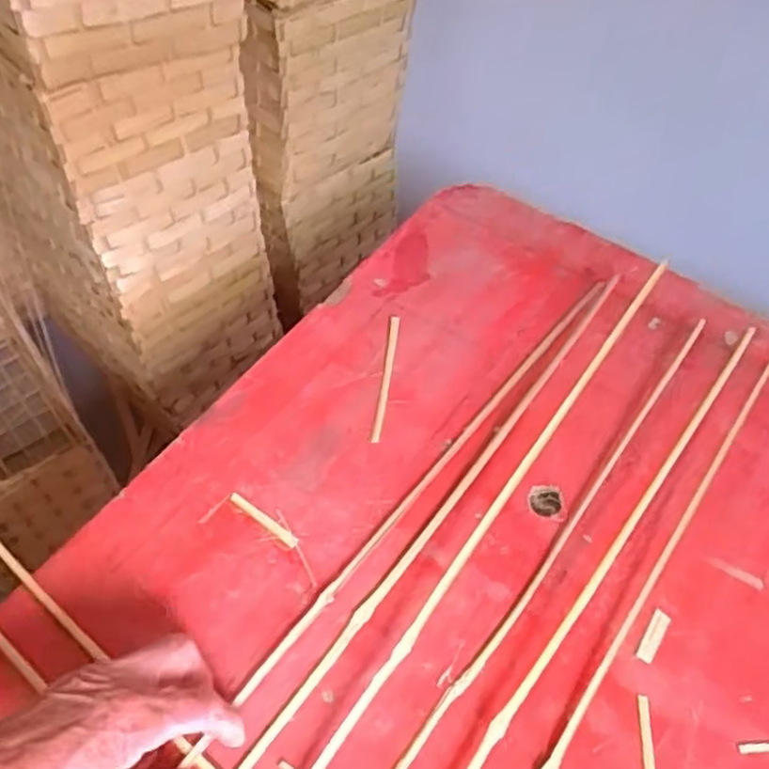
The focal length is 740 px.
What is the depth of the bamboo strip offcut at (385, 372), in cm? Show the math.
Endpoints: (395, 316), (374, 443)
Actual size ≈ 9.4 cm
Size in the image = √((395 − 374)² + (443 − 316)²) = 129 px
Depth = focal length × actual size ÷ size in the image = 740 × 9.4 ÷ 129 = 53.9 cm
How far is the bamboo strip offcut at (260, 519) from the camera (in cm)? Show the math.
Endpoints: (231, 494), (297, 546)
Actual size ≈ 5.4 cm
Size in the image = √((297 − 231)² + (546 − 494)²) = 84 px
Depth = focal length × actual size ÷ size in the image = 740 × 5.4 ÷ 84 = 47.6 cm
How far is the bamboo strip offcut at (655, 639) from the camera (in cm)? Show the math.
Endpoints: (664, 612), (642, 661)
Actual size ≈ 3.2 cm
Size in the image = √((664 − 642)² + (661 − 612)²) = 54 px
Depth = focal length × actual size ÷ size in the image = 740 × 3.2 ÷ 54 = 43.9 cm
